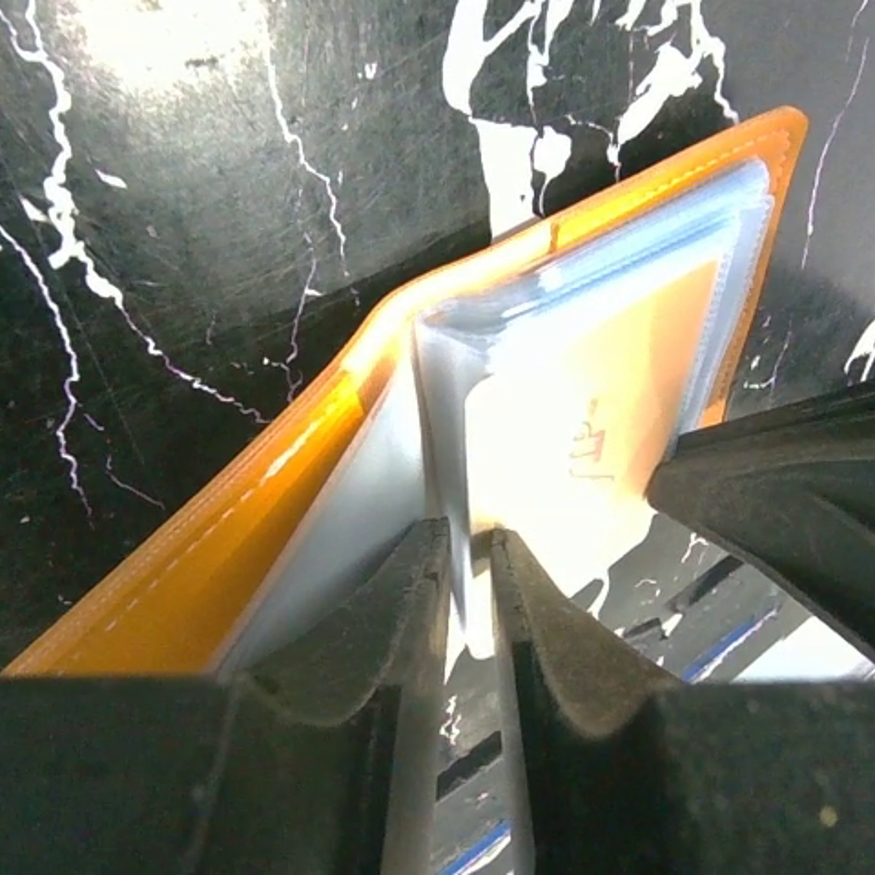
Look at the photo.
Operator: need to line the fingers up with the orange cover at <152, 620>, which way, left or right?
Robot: left
